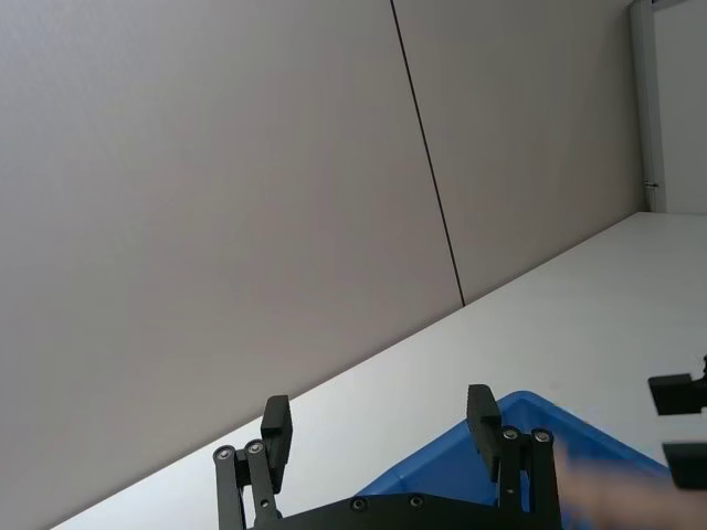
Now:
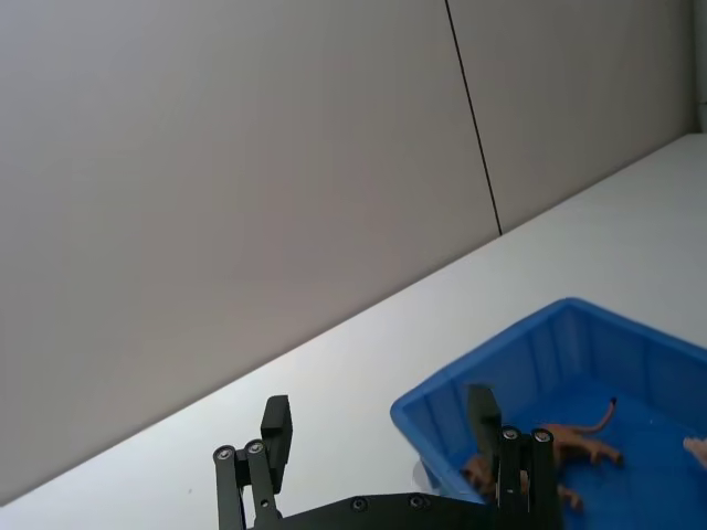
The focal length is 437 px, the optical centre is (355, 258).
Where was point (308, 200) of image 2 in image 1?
[271, 272]
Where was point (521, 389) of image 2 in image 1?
[476, 486]
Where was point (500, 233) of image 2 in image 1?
[463, 304]
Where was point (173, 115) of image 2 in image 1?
[137, 187]
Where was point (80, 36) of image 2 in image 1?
[45, 110]
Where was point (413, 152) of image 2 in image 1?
[378, 226]
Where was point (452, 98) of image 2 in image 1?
[416, 176]
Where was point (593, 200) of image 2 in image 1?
[552, 274]
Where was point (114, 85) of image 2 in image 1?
[76, 158]
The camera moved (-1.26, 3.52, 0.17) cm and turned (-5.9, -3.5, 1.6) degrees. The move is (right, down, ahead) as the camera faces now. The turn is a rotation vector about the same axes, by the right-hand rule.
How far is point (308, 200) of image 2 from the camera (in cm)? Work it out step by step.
Match in image 1: (271, 272)
Lens distortion: small
Without the rotation = (271, 272) rotated by (5.9, 3.5, -1.6) degrees = (298, 229)
Disparity in y = 229 - 200 = 29 px
Pixels from centre = 229 - 258 = -29 px
Depth = (focal length * move down - pixels from centre * move ahead) / disparity = (437 * 3.52 - (-29) * 0.17) / 29 = (1538.24 - (-4.93)) / 29 = 1543.17 / 29 = 53.2 cm
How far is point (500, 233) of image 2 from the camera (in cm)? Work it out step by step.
Match in image 1: (463, 304)
Lens distortion: small
Without the rotation = (463, 304) rotated by (5.9, 3.5, -1.6) degrees = (492, 256)
Disparity in y = 256 - 233 = 23 px
Pixels from centre = 256 - 258 = -2 px
Depth = (focal length * move down - pixels from centre * move ahead) / disparity = (437 * 3.52 - (-2) * 0.17) / 23 = (1538.24 - (-0.34)) / 23 = 1538.58 / 23 = 66.9 cm
